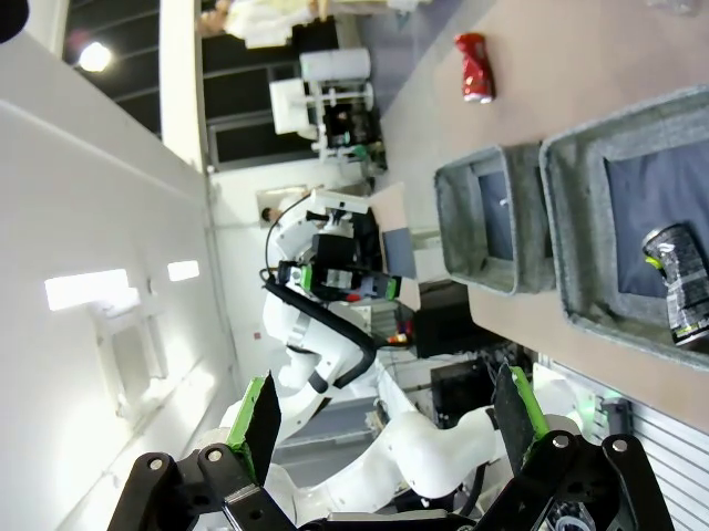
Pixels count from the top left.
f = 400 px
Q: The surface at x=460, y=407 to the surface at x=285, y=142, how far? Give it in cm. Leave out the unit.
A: 426.6
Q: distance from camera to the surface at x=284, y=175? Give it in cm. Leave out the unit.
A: 544.0
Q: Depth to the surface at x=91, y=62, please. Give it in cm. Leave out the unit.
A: 356.4
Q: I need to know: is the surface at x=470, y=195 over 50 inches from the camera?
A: no
